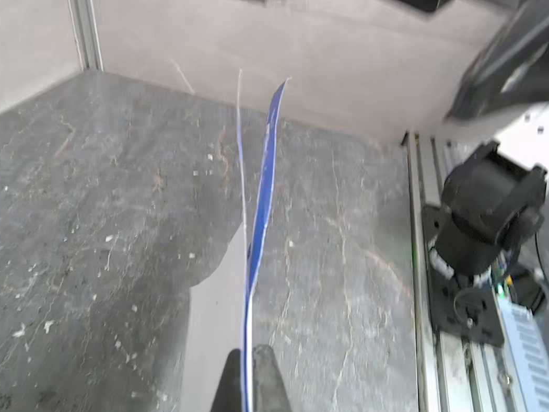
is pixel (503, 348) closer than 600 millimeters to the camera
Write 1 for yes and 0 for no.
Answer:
1
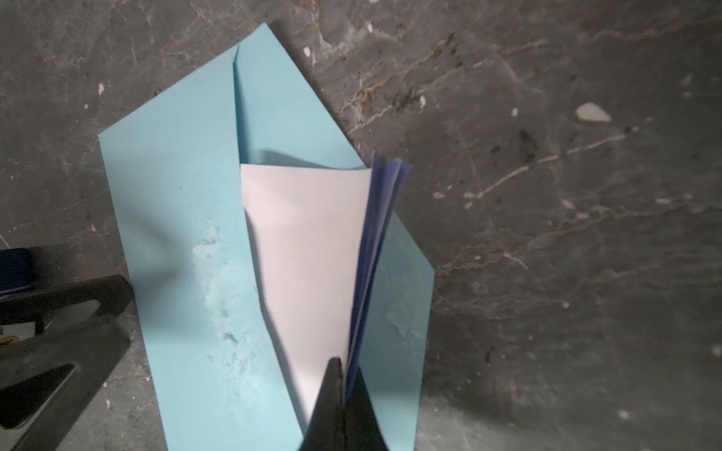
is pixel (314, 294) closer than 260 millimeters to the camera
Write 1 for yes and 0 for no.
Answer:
1
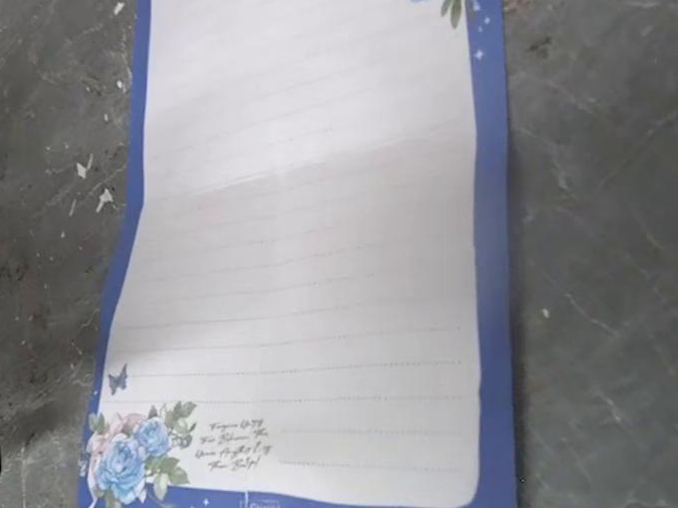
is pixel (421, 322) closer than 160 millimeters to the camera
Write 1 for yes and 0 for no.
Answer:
0
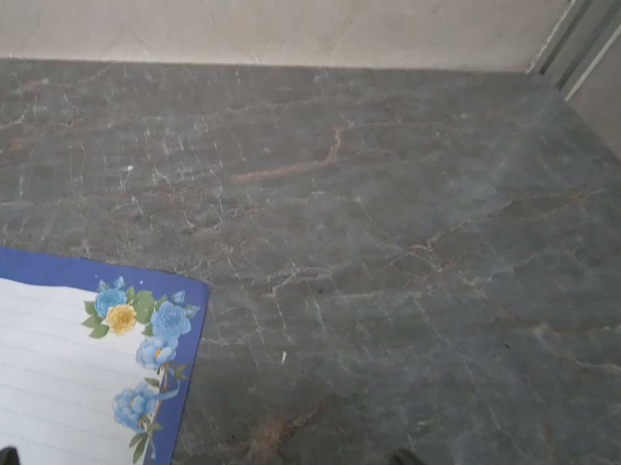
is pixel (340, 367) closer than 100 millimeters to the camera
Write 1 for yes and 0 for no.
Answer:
0
